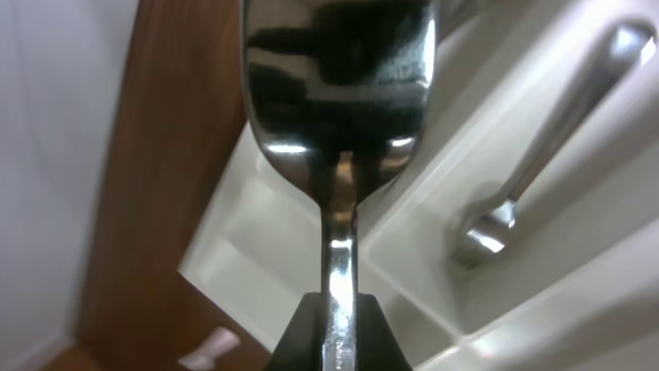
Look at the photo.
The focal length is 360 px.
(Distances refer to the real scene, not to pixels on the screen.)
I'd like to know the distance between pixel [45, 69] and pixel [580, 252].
Roughly 39.8 centimetres.
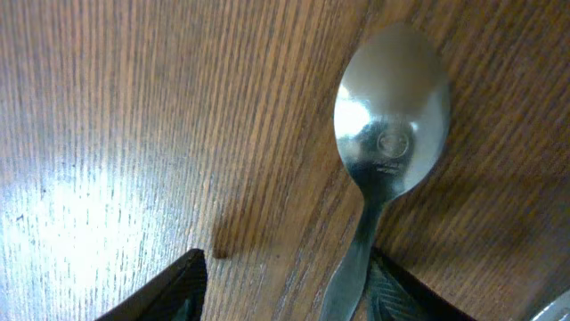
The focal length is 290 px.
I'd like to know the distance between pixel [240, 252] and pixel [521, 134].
Roughly 9.2 centimetres.
